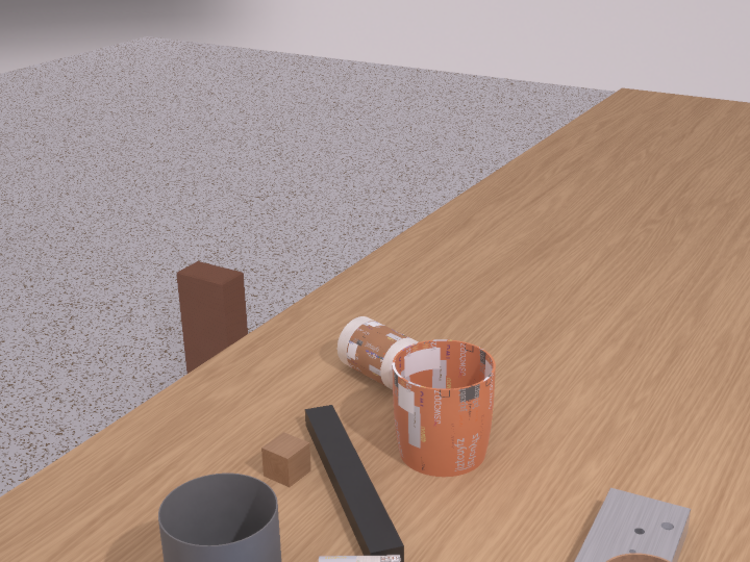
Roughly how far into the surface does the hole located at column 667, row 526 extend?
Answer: 6 mm
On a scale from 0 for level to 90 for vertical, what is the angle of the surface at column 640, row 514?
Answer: 0 degrees
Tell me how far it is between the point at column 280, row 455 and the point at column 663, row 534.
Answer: 322 mm
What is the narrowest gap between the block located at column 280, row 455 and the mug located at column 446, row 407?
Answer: 79 mm
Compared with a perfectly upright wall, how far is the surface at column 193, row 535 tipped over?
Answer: 0 degrees
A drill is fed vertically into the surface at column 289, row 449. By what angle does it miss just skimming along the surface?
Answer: 89 degrees
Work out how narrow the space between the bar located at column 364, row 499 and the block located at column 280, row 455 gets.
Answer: 13 mm
